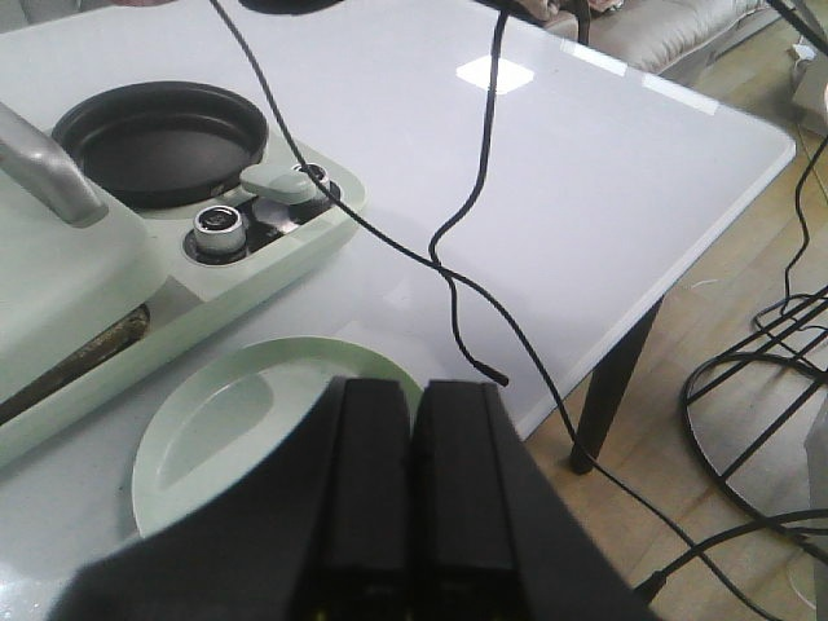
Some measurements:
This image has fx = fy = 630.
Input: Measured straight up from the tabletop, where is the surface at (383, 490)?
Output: It's 29.5 cm up.
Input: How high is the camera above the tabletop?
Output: The camera is at 37.2 cm.
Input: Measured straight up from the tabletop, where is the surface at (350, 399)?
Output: It's 28.5 cm up.
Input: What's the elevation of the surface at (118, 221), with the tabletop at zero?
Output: It's 12.0 cm up.
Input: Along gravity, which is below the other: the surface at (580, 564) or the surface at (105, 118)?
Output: It's the surface at (105, 118).
